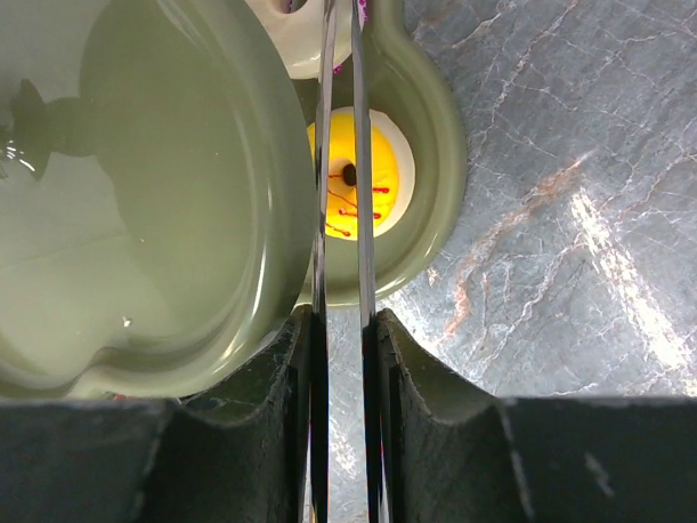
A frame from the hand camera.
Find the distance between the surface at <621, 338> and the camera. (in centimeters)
22.6 cm
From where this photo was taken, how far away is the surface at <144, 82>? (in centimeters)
13.3 cm
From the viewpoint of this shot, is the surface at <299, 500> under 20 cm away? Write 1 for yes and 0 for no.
1
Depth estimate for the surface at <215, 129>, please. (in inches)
5.0 in
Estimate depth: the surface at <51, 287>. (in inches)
7.0 in
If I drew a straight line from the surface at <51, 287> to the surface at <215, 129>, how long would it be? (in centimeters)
10.6 cm
